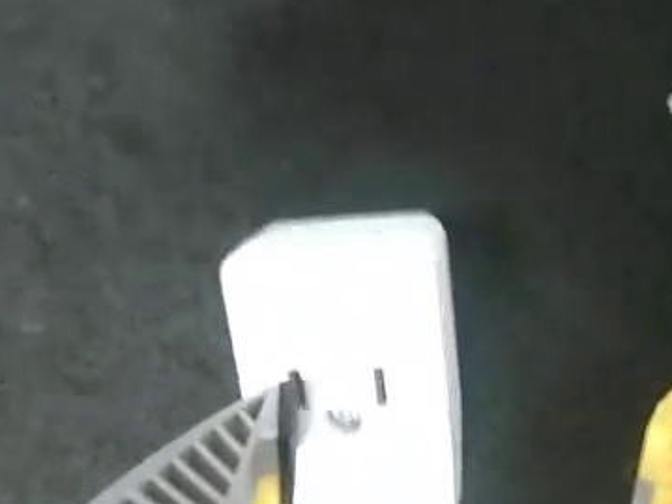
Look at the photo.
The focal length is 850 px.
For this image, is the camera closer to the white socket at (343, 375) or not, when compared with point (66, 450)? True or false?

True.

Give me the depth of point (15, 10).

11.7 cm.

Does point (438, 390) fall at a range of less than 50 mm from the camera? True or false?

False.

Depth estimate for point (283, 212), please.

12.3 cm.

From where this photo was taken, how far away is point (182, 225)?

12.4 cm.

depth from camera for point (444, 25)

11.5 cm.

